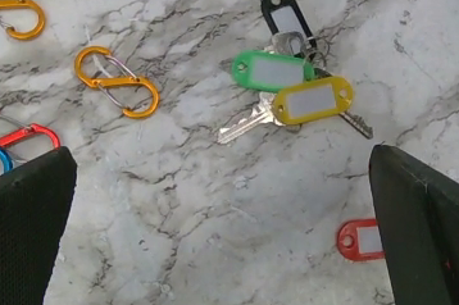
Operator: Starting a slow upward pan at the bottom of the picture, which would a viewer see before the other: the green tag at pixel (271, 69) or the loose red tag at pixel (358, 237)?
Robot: The loose red tag.
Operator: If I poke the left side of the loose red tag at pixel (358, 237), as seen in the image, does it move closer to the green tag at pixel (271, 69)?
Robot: No.
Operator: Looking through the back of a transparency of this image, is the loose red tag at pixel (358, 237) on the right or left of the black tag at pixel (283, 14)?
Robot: Left.
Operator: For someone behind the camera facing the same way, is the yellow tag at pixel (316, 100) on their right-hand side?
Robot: Yes.
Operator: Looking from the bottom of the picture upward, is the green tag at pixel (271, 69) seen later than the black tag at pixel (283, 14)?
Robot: No.
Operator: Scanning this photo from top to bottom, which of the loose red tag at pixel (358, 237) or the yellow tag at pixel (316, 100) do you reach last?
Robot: The loose red tag.
